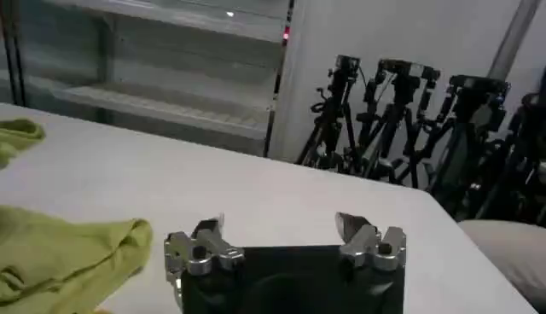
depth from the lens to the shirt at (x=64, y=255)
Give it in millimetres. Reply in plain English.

The range from the camera to the shirt at (x=64, y=255) is 296 mm.

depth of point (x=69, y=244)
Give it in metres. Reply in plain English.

From where the picture was taken, point (x=69, y=244) is about 0.311 m away.

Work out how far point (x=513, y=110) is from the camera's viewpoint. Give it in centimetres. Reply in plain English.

The depth of point (x=513, y=110) is 150.7 cm.

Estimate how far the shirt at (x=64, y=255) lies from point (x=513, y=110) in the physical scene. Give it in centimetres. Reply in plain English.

Going straight from point (x=513, y=110) to the shirt at (x=64, y=255) covers 196.6 cm.

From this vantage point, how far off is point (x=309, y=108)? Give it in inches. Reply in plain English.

The camera sees point (x=309, y=108) at a depth of 60.2 in.

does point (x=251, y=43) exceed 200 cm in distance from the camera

No.

